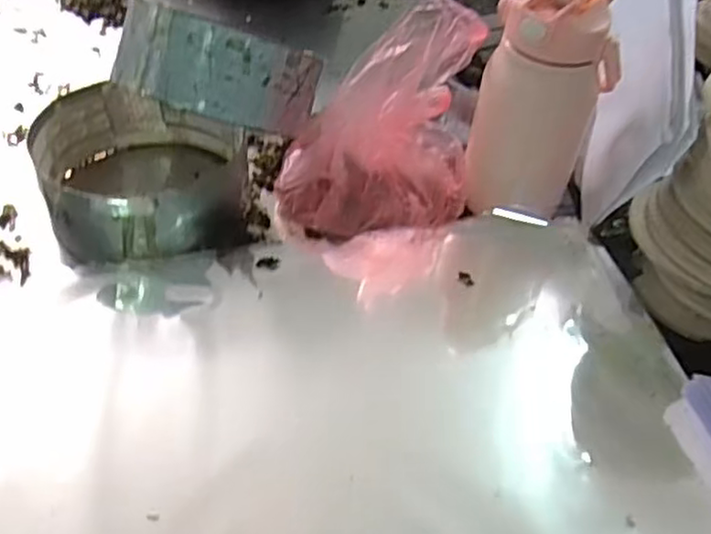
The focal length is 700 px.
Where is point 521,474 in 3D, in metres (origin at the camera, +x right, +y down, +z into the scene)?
(0.115, 0.143, 0.479)

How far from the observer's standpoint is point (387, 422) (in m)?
0.50

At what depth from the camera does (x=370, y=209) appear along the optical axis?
62.3 centimetres

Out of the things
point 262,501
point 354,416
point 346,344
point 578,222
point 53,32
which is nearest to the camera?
point 262,501

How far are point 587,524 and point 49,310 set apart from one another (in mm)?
429

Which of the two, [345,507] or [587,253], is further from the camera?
[587,253]

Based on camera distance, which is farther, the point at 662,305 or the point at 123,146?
the point at 123,146

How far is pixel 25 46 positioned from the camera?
831mm

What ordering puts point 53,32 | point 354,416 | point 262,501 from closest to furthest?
point 262,501 → point 354,416 → point 53,32

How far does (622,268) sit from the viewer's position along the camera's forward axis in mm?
620

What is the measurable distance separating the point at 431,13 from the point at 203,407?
36.9 cm

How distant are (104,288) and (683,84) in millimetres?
498

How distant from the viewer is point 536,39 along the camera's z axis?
1.752 ft

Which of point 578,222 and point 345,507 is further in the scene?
point 578,222

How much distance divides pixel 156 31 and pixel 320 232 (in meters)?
0.22

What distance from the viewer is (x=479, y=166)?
645 mm

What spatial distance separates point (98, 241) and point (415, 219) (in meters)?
0.27

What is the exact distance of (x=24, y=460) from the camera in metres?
0.46

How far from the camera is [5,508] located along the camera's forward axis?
0.43 metres

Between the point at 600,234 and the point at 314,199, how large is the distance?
0.27 meters

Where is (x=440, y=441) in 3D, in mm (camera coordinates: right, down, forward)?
(61, 125, 496)

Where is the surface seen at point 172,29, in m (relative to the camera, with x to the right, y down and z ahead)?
(-0.153, -0.198, 0.585)

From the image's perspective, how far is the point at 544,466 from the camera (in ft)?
1.59
